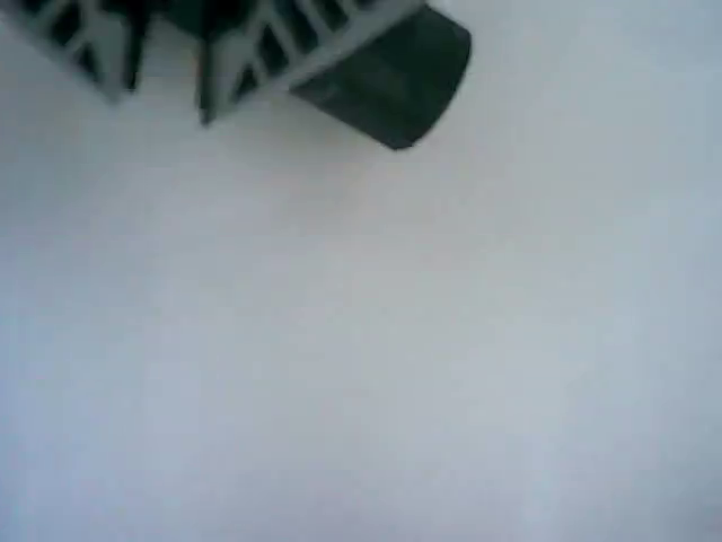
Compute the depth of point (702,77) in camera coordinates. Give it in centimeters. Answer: 13.4 cm
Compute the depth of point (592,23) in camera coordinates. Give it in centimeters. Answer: 13.8 cm
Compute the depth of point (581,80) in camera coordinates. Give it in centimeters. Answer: 14.0 cm
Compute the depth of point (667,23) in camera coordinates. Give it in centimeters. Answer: 13.5 cm
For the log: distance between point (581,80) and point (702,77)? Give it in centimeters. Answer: 3.0 cm
